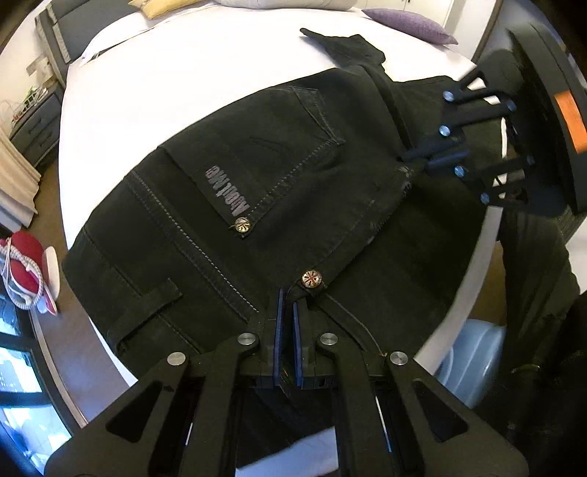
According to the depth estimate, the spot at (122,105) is 30.8 cm from the camera.
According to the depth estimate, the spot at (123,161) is 24.3 cm from the camera.
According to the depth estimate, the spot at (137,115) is 28.8 cm from the camera.
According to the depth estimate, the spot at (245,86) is 32.0 cm from the camera.
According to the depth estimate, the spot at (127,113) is 29.2 cm from the camera.
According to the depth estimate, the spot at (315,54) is 40.9 cm from the camera.
